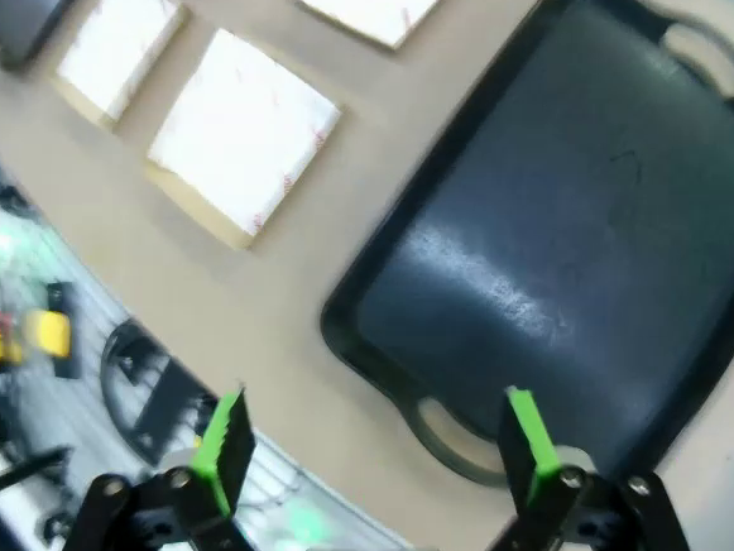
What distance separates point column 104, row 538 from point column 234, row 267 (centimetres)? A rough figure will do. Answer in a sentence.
The real-world distance between point column 104, row 538 and point column 234, row 267 is approximately 32 cm.
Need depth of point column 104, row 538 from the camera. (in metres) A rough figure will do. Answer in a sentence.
Point column 104, row 538 has a depth from the camera of 0.07 m.
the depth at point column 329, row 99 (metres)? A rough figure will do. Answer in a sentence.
The range from the camera to point column 329, row 99 is 0.36 m.
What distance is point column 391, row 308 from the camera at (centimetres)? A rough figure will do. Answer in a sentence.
Seen from the camera, point column 391, row 308 lies at a depth of 35 cm.
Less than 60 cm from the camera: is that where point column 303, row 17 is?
Yes.
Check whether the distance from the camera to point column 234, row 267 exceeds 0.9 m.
No.
